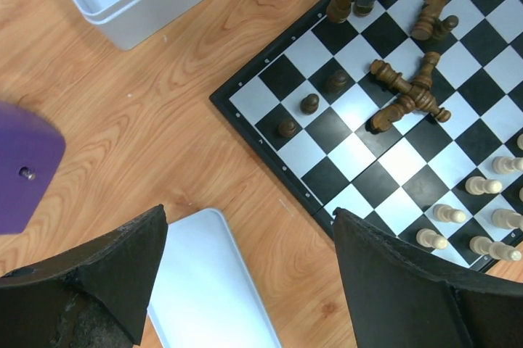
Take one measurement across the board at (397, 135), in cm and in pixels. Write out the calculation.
Actual size ≈ 24.8 cm
Endpoints: (241, 135), (518, 135)
Apparent size = 518 - 241 = 277 px
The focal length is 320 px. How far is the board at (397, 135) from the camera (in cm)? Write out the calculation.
Depth = focal length * actual size / apparent size = 320 * 24.8 / 277 = 28.6 cm
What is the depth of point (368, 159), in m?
0.281
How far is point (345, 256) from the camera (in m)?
0.130
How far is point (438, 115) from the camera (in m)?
0.267
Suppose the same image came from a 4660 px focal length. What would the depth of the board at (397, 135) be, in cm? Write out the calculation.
Depth = focal length * actual size / apparent size = 4660 * 24.8 / 277 = 417.2 cm
